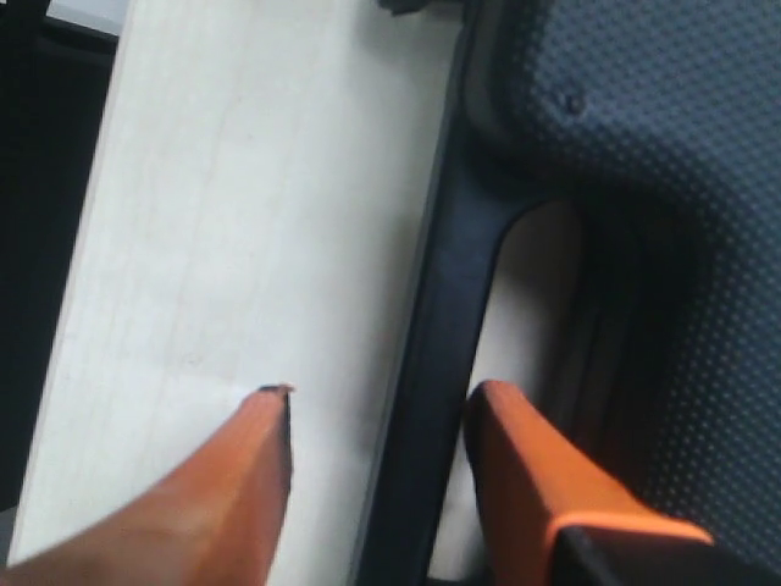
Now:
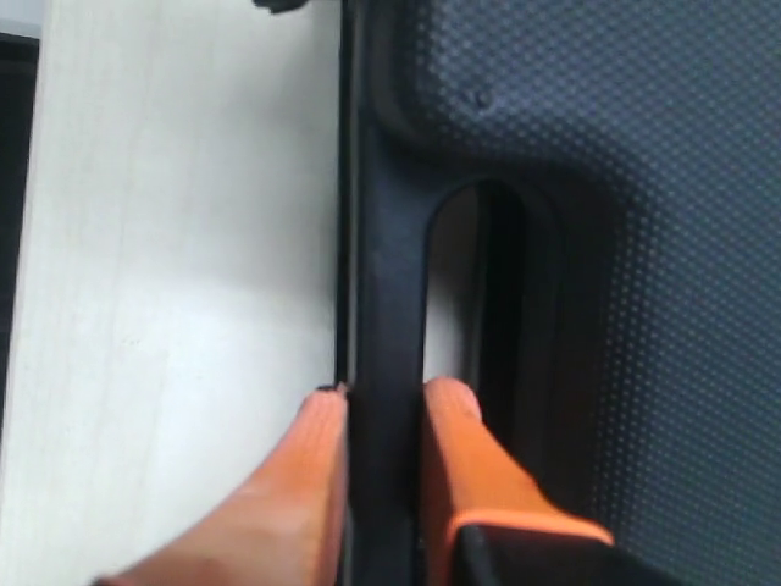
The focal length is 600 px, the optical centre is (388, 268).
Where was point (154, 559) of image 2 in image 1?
on the gripper
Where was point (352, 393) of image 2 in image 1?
on the gripper
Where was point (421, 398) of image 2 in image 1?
on the gripper
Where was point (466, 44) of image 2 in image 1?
moved
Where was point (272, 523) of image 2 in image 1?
on the gripper
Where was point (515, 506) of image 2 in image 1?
on the gripper
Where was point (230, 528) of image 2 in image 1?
on the gripper
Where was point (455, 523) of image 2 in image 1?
on the gripper
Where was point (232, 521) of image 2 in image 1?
on the gripper
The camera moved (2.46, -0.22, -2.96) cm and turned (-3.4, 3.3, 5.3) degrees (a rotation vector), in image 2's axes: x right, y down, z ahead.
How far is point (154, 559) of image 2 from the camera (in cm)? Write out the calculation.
In image 1: it moves with the camera, so can't triangulate
Estimated depth ≈ 6.3 cm
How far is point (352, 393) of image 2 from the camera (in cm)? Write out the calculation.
In image 1: it moves with the camera, so can't triangulate
Estimated depth ≈ 11.2 cm
